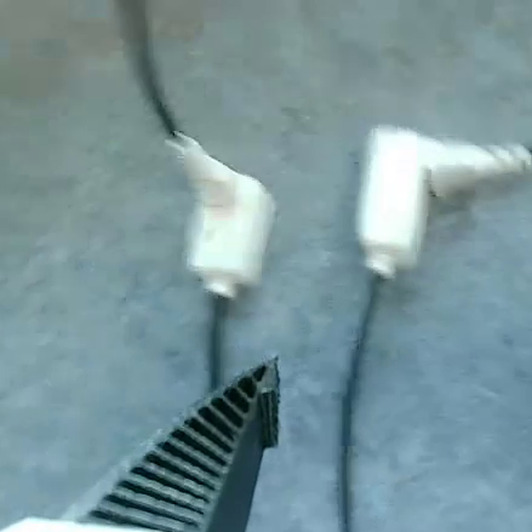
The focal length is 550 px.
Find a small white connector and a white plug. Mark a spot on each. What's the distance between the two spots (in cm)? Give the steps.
Small white connector: pixel (234, 209), depth ≈ 24.8 cm
White plug: pixel (412, 166), depth ≈ 21.3 cm
Gap in the image plane ≈ 7.4 cm
Depth gap = 24.8 - 21.3 = 3.5 cm
Distance = √(gap in the image plane² + depth gap²) = √(7.4² + 3.5²) = 8.2 cm
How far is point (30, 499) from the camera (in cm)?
27.1
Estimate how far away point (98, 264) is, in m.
0.302
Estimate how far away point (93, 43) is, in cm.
36.5
